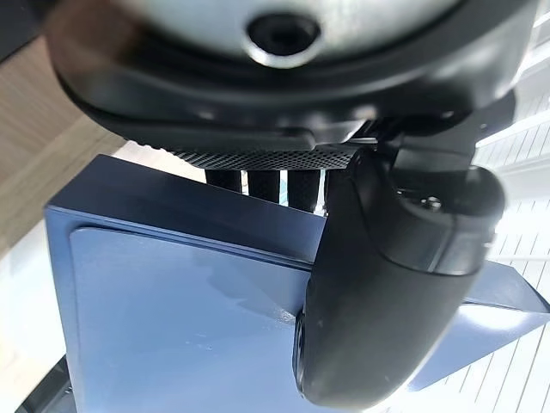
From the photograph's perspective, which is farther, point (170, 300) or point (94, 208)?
point (170, 300)

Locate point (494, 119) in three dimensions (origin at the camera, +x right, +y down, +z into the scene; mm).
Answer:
(48, -22, 61)

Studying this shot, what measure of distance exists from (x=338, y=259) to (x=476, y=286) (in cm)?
9.4

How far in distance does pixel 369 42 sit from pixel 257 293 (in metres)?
0.090

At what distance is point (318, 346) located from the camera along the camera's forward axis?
8.7cm

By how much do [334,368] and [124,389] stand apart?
0.138 metres

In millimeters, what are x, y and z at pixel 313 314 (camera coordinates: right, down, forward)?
(8, 34, 88)

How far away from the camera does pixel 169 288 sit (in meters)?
0.104

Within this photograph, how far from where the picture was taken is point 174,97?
0.053 m

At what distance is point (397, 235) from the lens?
0.193 feet

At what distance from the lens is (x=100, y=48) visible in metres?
0.046

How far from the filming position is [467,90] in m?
0.051

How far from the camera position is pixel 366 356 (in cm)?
8.0

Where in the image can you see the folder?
(173, 319)

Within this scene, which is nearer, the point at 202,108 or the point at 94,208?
the point at 202,108

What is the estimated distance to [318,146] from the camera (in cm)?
8.6

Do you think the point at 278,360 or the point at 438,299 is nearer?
the point at 438,299

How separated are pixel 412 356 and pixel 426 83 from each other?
0.244 ft
